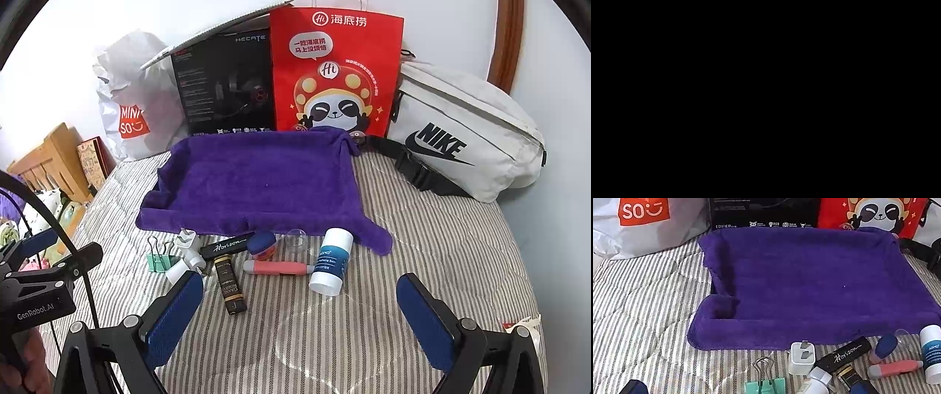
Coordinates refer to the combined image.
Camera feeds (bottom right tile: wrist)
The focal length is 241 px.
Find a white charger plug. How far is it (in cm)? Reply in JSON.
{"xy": [802, 358], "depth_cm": 24.6}
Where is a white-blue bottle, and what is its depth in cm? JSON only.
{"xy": [934, 354], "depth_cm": 23.6}
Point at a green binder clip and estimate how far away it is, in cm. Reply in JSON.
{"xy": [765, 390], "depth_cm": 23.7}
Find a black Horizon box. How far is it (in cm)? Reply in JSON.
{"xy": [844, 354], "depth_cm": 26.5}
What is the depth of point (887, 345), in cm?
24.5
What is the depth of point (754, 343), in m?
0.279
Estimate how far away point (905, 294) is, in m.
0.339
